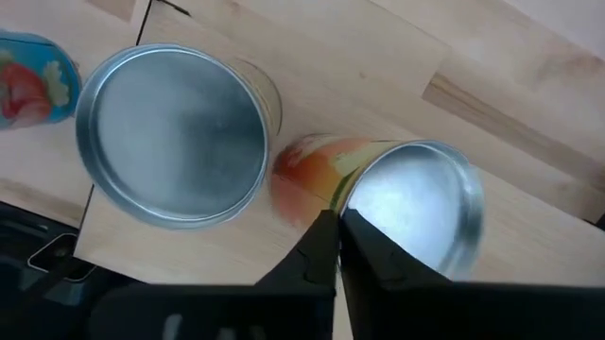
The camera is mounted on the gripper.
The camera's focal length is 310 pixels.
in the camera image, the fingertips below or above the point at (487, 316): Above
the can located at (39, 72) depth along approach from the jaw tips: 0.12 meters
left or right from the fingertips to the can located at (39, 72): Left
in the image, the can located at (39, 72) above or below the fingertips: Above
